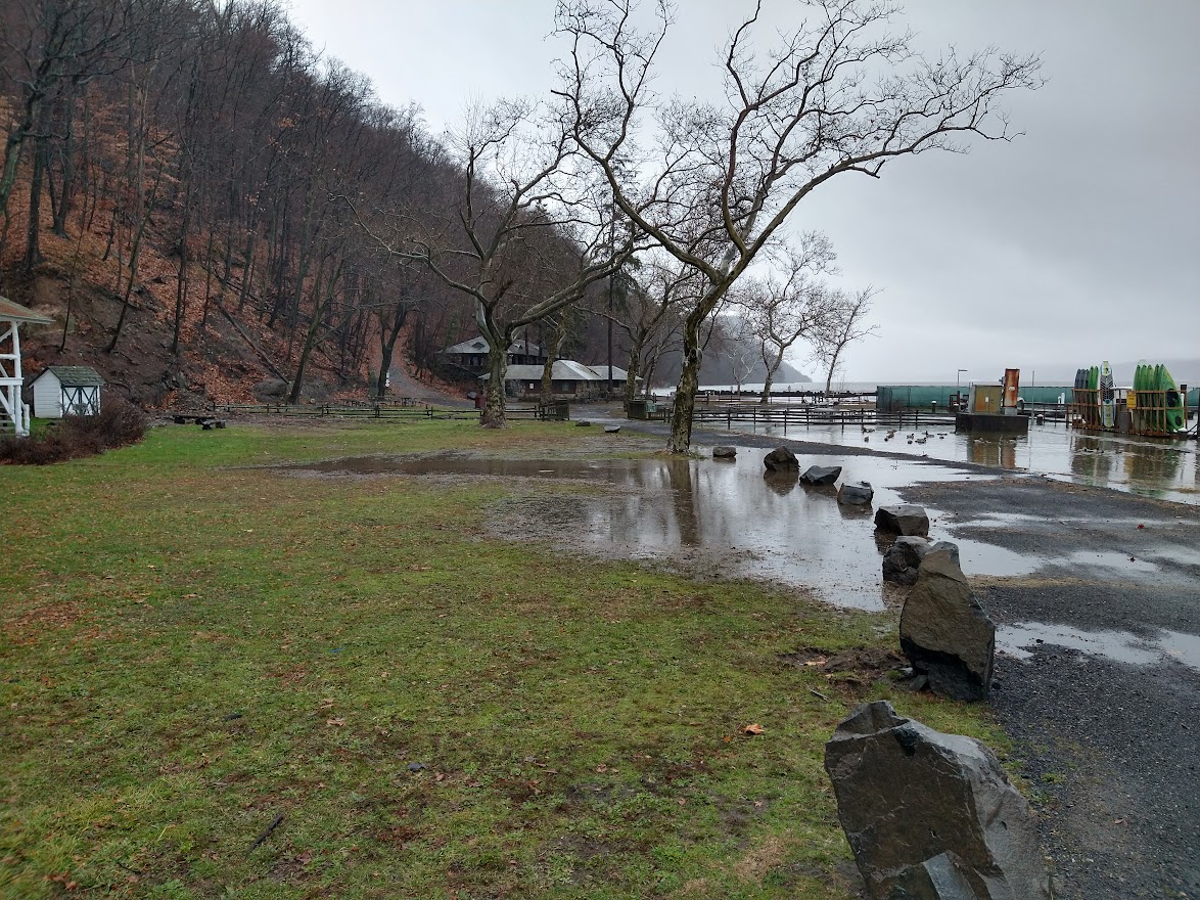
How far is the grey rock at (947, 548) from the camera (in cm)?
621.1
